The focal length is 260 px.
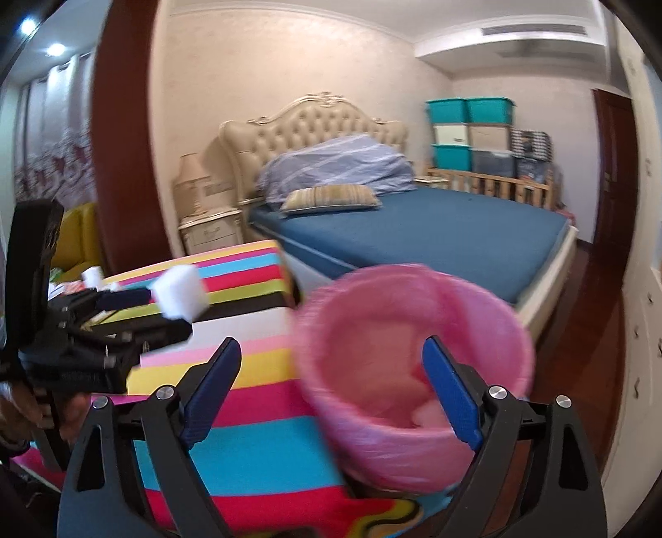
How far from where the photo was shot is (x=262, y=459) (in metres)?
0.153

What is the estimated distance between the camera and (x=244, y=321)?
32.7cm

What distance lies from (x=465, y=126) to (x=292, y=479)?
352.6cm

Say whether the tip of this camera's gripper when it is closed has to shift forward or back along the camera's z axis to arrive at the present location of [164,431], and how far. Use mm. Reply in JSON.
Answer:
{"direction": "back", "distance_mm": 81}

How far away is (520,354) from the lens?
18.2 centimetres

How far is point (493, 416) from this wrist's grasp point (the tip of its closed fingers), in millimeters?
86

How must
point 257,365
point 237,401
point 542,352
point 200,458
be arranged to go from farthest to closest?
point 542,352 > point 257,365 > point 237,401 > point 200,458

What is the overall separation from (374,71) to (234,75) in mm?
1693

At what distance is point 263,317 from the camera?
33.1cm

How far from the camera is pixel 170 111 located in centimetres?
150.2

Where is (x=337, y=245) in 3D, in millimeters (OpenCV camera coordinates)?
(18, -110, 996)

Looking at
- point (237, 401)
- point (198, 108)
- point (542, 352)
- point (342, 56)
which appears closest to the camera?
point (237, 401)

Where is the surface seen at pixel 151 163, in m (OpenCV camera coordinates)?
(-0.700, -0.425, 0.728)

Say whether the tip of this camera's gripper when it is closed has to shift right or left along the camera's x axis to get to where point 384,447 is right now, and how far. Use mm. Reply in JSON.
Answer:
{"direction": "right", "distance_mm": 35}

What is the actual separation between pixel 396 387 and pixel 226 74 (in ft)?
8.492

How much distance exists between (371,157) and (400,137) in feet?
3.699

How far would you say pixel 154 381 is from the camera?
0.219 meters

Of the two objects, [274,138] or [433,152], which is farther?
[433,152]

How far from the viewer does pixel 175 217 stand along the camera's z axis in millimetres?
1675

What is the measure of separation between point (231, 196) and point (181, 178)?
505mm

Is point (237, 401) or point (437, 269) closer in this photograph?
point (237, 401)

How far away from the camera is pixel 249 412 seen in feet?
0.645

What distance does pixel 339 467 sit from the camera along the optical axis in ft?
0.518

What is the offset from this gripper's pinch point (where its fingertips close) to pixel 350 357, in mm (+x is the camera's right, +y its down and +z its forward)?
(22, 74, 194)

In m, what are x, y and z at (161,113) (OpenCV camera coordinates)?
(-1.450, -1.359, 1.466)

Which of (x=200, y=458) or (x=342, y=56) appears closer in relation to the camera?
(x=200, y=458)

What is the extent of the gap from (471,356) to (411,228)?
0.843 metres
